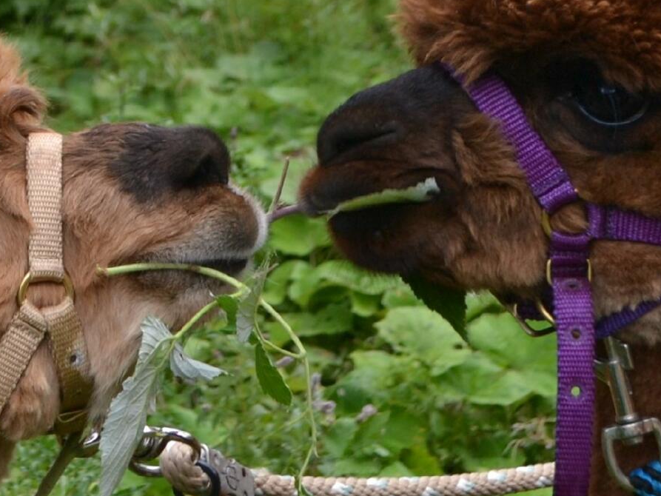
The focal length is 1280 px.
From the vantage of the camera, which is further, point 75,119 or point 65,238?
point 75,119

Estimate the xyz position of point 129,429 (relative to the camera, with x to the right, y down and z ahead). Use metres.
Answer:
(-0.32, 0.29, 2.03)

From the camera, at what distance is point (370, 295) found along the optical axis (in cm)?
415

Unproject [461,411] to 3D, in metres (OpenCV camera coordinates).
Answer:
(0.36, 0.46, 3.64)

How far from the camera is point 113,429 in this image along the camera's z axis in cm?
203

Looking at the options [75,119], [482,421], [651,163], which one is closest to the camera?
[651,163]

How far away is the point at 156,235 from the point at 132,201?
0.07 metres

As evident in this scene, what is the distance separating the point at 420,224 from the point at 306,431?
48.1 inches

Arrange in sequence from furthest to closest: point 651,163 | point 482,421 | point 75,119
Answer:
point 75,119 → point 482,421 → point 651,163

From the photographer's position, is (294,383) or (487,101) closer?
(487,101)

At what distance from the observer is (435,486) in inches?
102

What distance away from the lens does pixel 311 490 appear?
2602 millimetres

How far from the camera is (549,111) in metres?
2.08

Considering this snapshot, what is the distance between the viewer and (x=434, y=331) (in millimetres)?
3809

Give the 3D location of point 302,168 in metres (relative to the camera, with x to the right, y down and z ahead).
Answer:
(-0.10, -0.28, 4.49)

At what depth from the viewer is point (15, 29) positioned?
7.08 meters

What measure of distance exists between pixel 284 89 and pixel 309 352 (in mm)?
1610

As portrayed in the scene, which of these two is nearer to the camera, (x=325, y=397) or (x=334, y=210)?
(x=334, y=210)

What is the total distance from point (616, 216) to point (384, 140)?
396 mm

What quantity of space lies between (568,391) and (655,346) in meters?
0.15

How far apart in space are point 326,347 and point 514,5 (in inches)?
88.6

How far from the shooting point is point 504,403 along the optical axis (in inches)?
139

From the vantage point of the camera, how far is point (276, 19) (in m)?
5.84
